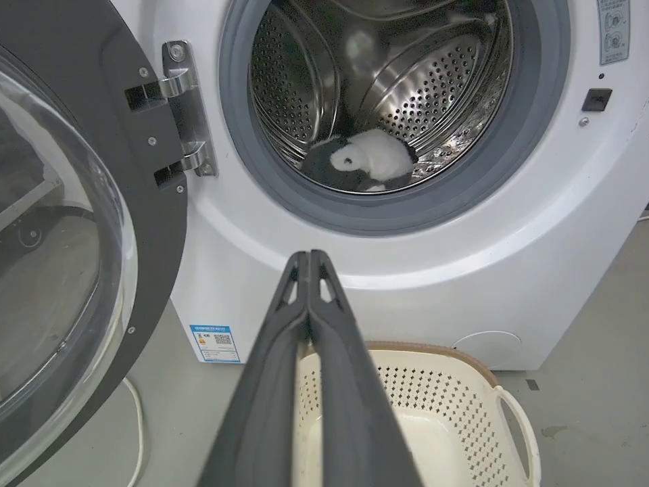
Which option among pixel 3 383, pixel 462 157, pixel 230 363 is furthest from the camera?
pixel 230 363

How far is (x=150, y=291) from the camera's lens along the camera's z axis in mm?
374

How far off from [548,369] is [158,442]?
0.767 meters

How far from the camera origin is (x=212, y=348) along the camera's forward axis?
0.621 meters

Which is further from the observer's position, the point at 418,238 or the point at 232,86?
the point at 418,238

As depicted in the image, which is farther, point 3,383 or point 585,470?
point 585,470

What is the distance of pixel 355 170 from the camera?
24.13 inches

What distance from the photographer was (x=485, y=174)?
426 millimetres

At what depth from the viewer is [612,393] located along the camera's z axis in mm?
629

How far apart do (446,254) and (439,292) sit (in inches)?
2.37

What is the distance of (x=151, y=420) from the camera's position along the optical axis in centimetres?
59.0

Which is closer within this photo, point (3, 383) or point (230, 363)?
point (3, 383)

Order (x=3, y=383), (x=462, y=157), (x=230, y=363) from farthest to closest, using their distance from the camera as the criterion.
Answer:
(x=230, y=363)
(x=462, y=157)
(x=3, y=383)

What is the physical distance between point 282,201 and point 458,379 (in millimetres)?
393

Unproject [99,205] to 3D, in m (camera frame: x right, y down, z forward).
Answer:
(-0.199, -0.034, 0.283)

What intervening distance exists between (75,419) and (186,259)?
0.251 m

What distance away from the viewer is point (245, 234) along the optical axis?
491 mm

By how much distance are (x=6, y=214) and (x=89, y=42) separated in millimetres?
158

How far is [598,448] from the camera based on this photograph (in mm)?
555

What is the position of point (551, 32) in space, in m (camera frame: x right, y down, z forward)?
(0.223, -0.207, 0.332)

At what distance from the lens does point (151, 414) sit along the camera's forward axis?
0.598 metres

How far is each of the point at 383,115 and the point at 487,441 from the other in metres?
0.675

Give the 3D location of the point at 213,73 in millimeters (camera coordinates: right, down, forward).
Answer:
(-125, -190, 370)
